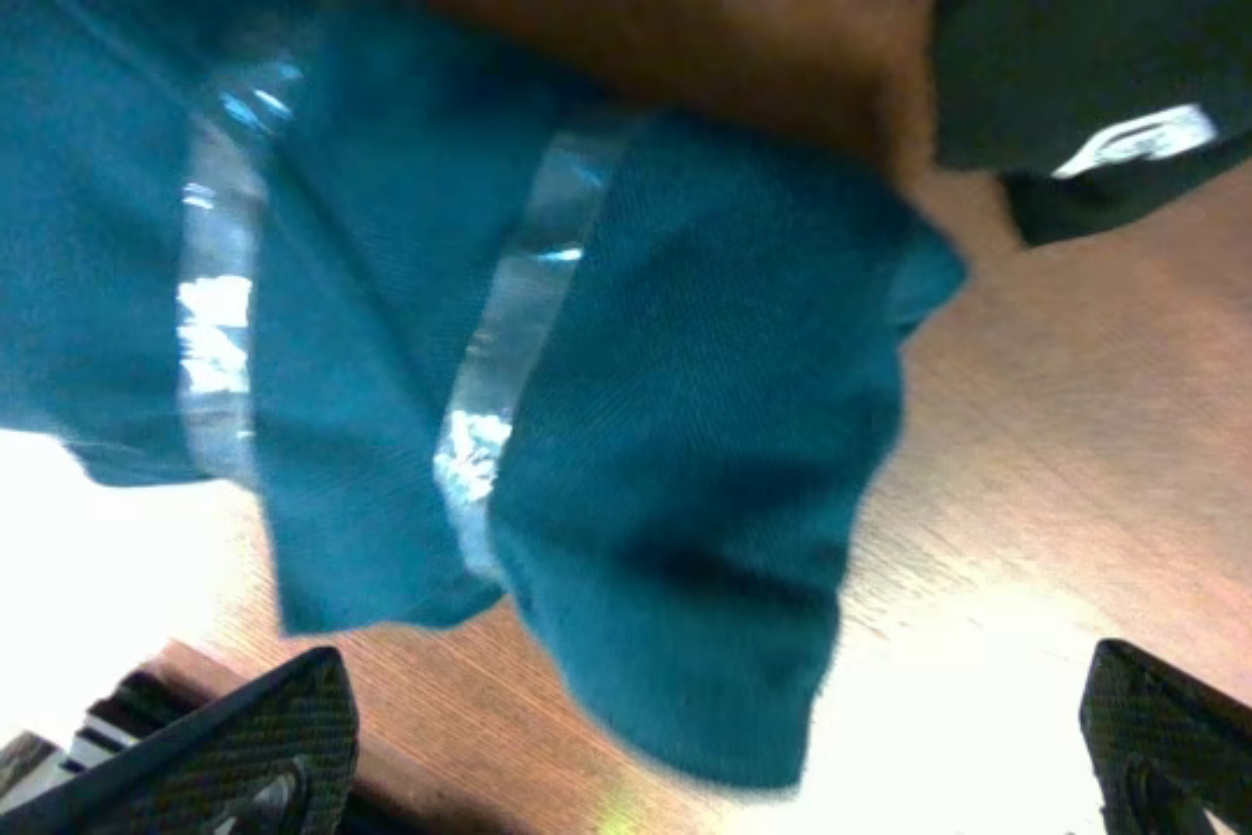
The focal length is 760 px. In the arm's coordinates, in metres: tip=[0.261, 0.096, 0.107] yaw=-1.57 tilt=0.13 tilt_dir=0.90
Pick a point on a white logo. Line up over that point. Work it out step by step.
White logo: pixel (1165, 135)
Spot straight below the gripper: (749, 489)
Offset right in the picture ≈ 0.074 m
Offset up in the picture ≈ 0.065 m
Picture right, in the arm's axes = (cos(yaw), sin(yaw)) = (cos(-1.57), sin(-1.57)) = (0.001, -1.000)
Picture up, in the arm's axes = (-sin(yaw), cos(yaw)) = (1.000, 0.001)
Move = offset right × picture right + offset up × picture up = 0.074 × (0.001, -1.000) + 0.065 × (1.000, 0.001) = (0.065, -0.074) m
New position = tip + move = (0.261, 0.096) + (0.065, -0.074) = (0.326, 0.022) m
Distance to move = √(0.065² + (-0.074)²) = 0.098 m
Lined up before moving (within 0.02 m)? 0.098 ≥ 0.02, so no
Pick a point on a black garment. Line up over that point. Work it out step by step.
Black garment: pixel (1056, 68)
Spot straight below the gripper: (749, 489)
Offset right in the picture ≈ 0.052 m
Offset up in the picture ≈ 0.076 m
Picture right, in the arm's axes = (cos(yaw), sin(yaw)) = (cos(-1.57), sin(-1.57)) = (0.001, -1.000)
Picture up, in the arm's axes = (-sin(yaw), cos(yaw)) = (1.000, 0.001)
Move = offset right × picture right + offset up × picture up = 0.052 × (0.001, -1.000) + 0.076 × (1.000, 0.001) = (0.076, -0.052) m
New position = tip + move = (0.261, 0.096) + (0.076, -0.052) = (0.337, 0.044) m
Distance to move = √(0.076² + (-0.052)²) = 0.092 m
Lined up before moving (within 0.02 m)? 0.092 ≥ 0.02, so no
